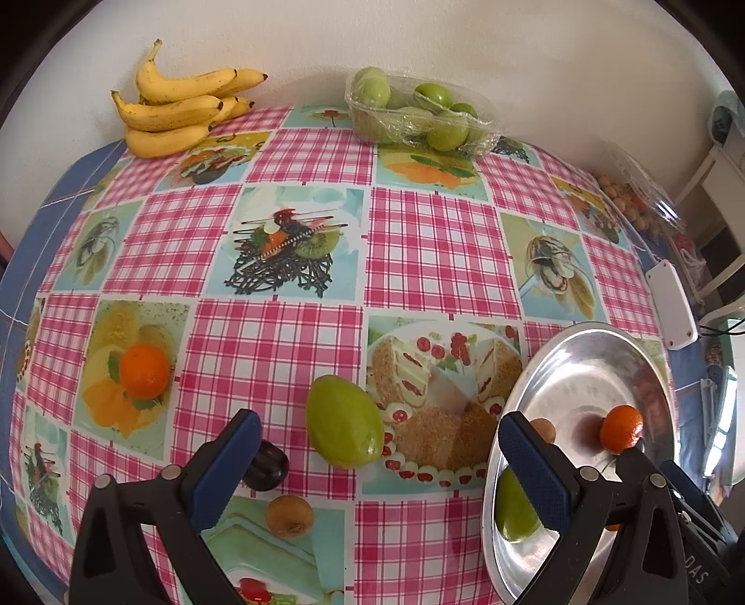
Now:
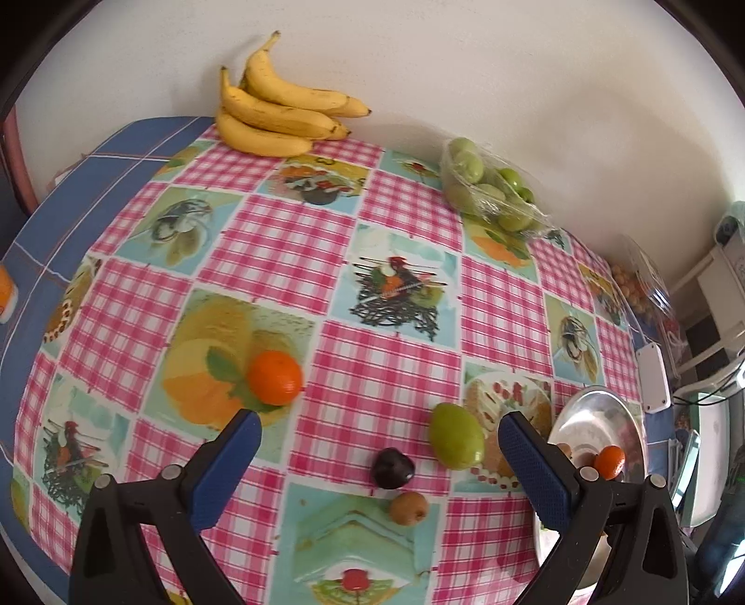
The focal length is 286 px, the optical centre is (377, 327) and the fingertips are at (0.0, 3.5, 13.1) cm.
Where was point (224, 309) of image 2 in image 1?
[119, 314]
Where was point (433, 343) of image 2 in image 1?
[323, 299]
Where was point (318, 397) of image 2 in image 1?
[191, 386]
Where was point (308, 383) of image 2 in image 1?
[182, 372]
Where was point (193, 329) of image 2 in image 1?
[100, 339]
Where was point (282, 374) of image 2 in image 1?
[137, 366]
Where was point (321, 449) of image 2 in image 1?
[195, 443]
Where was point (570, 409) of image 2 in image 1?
[550, 360]
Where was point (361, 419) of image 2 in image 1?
[232, 406]
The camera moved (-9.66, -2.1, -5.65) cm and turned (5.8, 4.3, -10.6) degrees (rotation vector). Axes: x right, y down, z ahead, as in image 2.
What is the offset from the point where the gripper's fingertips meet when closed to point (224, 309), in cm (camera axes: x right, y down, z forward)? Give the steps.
Same point in image 1: (119, 314)
Lens distortion: too large to triangulate
Depth ≈ 20.6 cm
Right of the camera ≈ -12.3 cm
Down from the camera ≈ -1.5 cm
From the fingertips = (right, down, depth) - fingertips = (-12.3, -1.5, 20.6) - (0.0, 3.5, 13.1) = (-12.3, -5.0, 7.5) cm
Is that point where the fingertips would close? no
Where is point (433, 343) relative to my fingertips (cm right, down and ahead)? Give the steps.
Same point in image 1: (323, 299)
Lens distortion: small
With the camera's turn undone = (323, 299) rotated by (-5.8, -4.3, 10.6) degrees = (304, 316)
Parallax in x = 304 - 433 = -129 px
Pixels from centre = 304 - 377 = -73 px
Depth = (focal length × move right - pixels from centre × move ahead) / parallax = (286 × (-9.66) - (-73) × (-5.65)) / (-129) = (-2762.76 - 412.45) / (-129) = -3175.21 / (-129) = 24.6 cm
Right of the camera = (x - centre x) × depth / focal length = (433 - 377) × 24.6 / 286 = 4.8 cm
Down from the camera = (y - centre y) × depth / focal length = (343 - 327) × 24.6 / 286 = 1.4 cm
From the fingertips = (right, down, depth) - fingertips = (4.8, 1.4, 24.6) - (0.0, 3.5, 13.1) = (4.8, -2.1, 11.5) cm
Is that point where the fingertips would close? no
